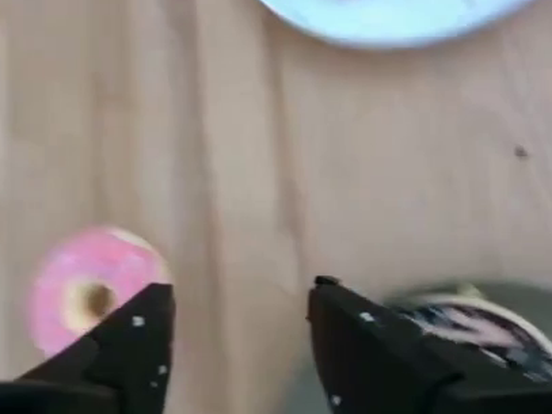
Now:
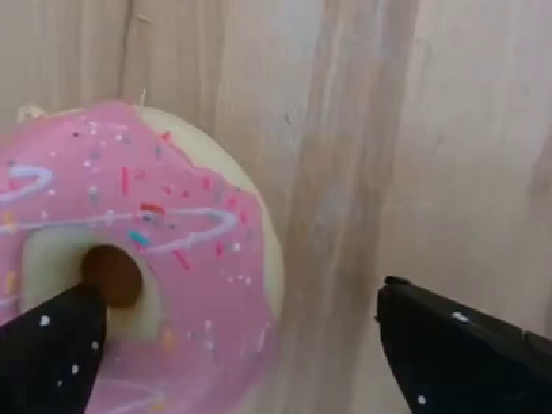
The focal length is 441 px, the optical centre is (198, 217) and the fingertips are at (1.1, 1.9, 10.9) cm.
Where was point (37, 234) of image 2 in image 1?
[71, 282]
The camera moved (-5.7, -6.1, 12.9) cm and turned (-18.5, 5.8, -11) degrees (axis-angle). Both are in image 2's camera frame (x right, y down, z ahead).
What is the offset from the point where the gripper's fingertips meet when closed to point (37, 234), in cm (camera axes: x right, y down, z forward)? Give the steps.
Match in image 1: (71, 282)
Lens distortion: small
Corrected for the turn = (71, 282) rotated by (18.5, -5.8, 11) degrees = (22, 107)
Parallax in y = 107 - 234 = -127 px
Pixels from centre = 107 - 217 = -110 px
Depth = (focal length * move down - pixels from centre * move ahead) / parallax = (441 * (-6.1) - (-110) * 12.9) / (-127) = (-2690.1 - (-1419)) / (-127) = -1271.1 / (-127) = 10.0 cm
Right of the camera = (x - centre x) * depth / focal length = (37 - 198) * 10.0 / 441 = -3.7 cm
Down from the camera = (y - centre y) * depth / focal length = (234 - 217) * 10.0 / 441 = 0.4 cm
From the fingertips = (right, down, depth) - fingertips = (-3.7, 0.4, 10.0) - (1.1, 1.9, 10.9) = (-4.8, -1.5, -0.9) cm
Between the fingers? maybe
